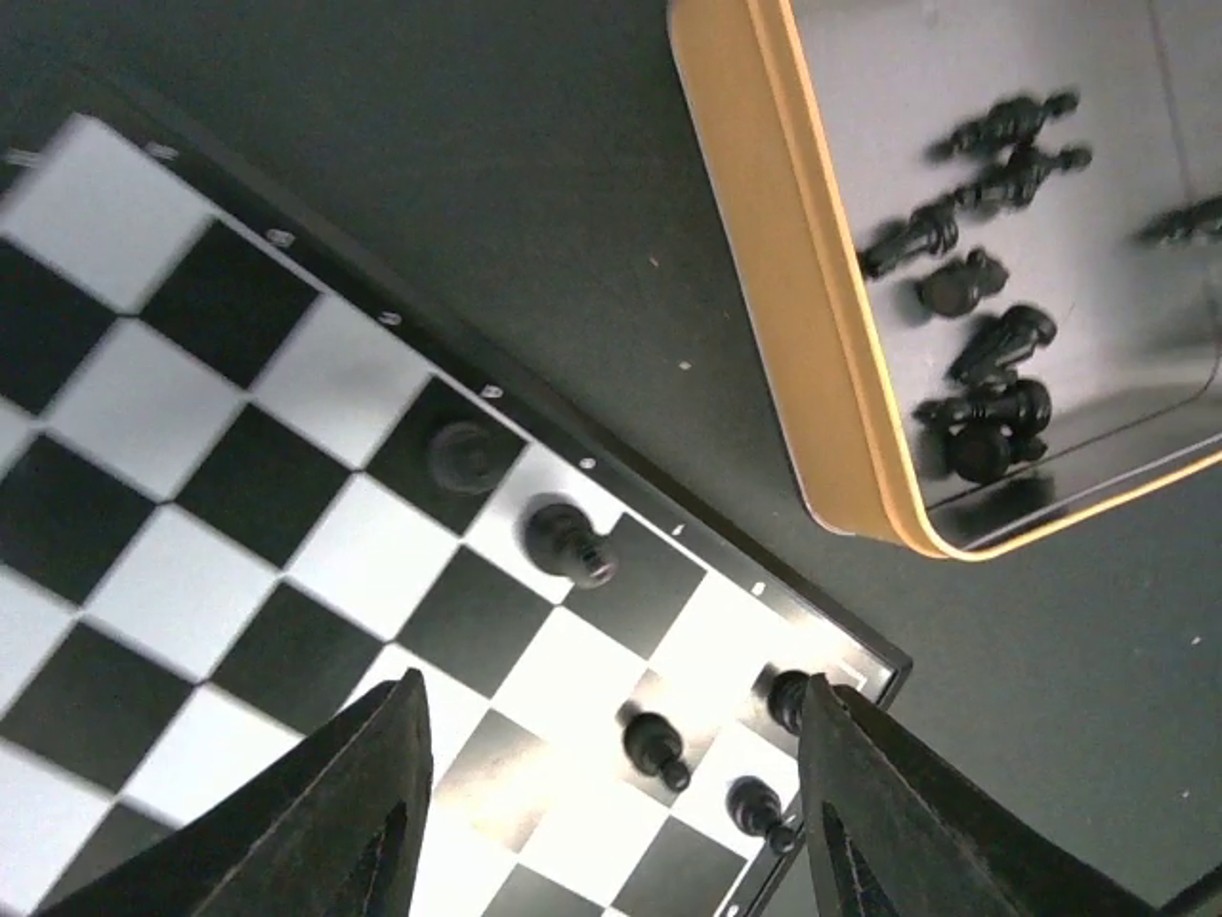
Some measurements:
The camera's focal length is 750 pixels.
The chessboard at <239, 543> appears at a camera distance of 18.1 cm.
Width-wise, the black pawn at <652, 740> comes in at 1.4 cm.
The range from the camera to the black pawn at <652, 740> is 20.5 cm.
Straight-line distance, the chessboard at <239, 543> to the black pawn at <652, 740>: 11.9 cm.
